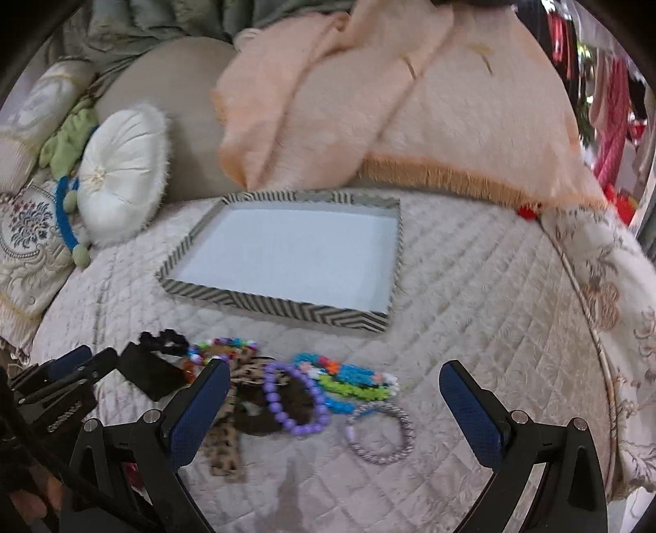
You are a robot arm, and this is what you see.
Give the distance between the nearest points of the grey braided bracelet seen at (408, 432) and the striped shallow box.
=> roughly 7.7 cm
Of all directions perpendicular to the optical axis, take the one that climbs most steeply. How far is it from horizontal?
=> roughly 47°
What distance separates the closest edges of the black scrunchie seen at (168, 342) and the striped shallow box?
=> roughly 5.4 cm
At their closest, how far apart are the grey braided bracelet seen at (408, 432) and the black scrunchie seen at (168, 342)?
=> roughly 19.2 cm
